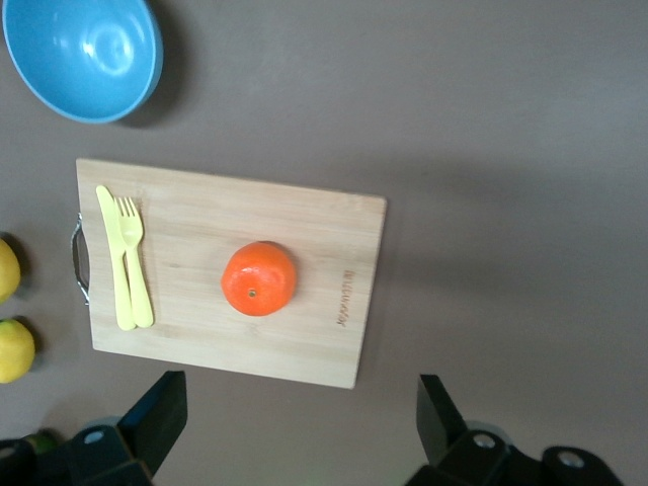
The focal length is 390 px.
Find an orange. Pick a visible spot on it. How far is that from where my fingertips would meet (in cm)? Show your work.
Where the fingertips would meet: at (302, 395), depth ≈ 16.4 cm
Orange: at (259, 275), depth ≈ 38.6 cm
Forward = object depth - fingertip depth = 38.6 - 16.4 = 22.2 cm
Right of the fingertips ≈ -5.6 cm
Down from the fingertips ≈ -3.4 cm
Distance = √(forward² + right² + down²) = √(22.2² + (-5.6)² + (-3.4)²) = 23.1 cm
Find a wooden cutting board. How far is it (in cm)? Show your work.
Pixel: (198, 217)
Edges: (89, 256), (370, 293)
Span in the image = √((370 - 89)² + (293 - 256)²) = 283 px
Real span ≈ 32.5 cm
Depth = focal length · real span / span in the image = 390 · 32.5 / 283 = 44.8 cm
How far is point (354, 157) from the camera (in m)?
0.40
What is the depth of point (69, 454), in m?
0.10
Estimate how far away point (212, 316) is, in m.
0.47
